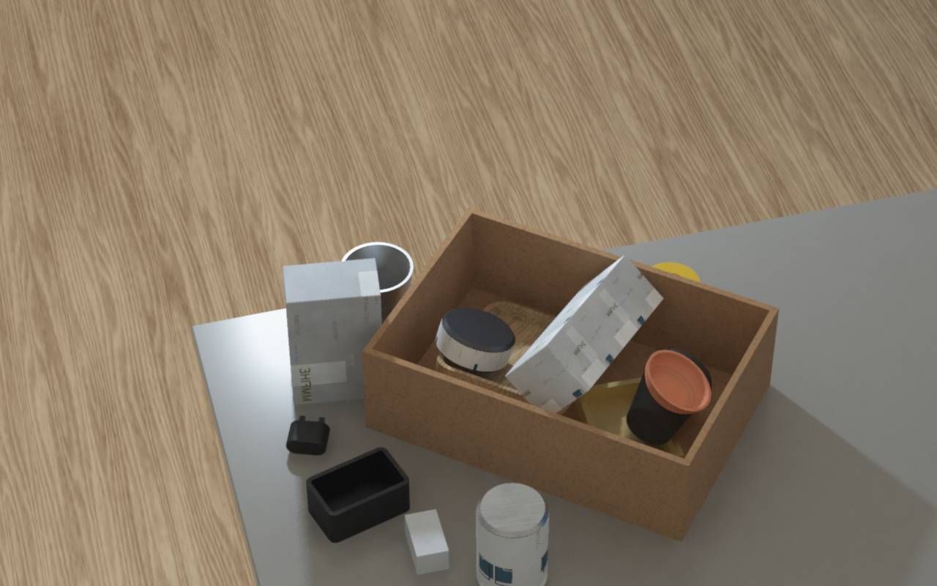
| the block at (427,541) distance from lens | 252 cm. |
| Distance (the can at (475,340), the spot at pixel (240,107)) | 202 cm. |
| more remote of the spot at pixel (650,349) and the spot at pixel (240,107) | The spot at pixel (240,107). |
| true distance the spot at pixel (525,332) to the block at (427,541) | 34 cm. |
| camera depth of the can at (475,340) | 263 cm. |
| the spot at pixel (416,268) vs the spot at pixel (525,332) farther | The spot at pixel (416,268). |
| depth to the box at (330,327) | 263 cm. |
